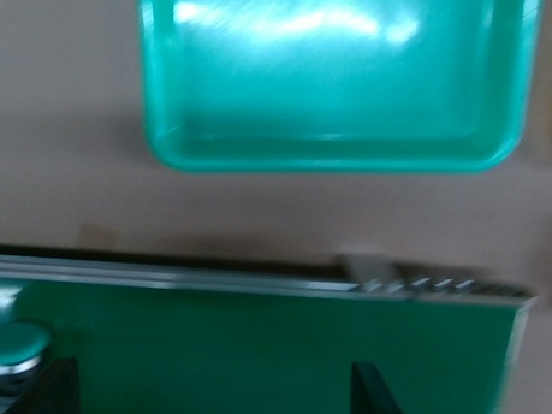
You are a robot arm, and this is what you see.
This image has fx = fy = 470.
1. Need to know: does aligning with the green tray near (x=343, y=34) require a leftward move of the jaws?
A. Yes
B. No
B
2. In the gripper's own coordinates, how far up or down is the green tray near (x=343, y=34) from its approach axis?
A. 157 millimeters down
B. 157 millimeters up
B
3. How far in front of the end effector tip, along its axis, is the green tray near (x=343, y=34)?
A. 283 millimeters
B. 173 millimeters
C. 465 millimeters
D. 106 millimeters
B
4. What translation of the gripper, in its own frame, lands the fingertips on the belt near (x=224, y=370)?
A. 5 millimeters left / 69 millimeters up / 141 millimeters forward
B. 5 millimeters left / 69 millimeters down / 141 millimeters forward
B
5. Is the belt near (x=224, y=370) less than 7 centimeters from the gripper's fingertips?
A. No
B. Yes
A
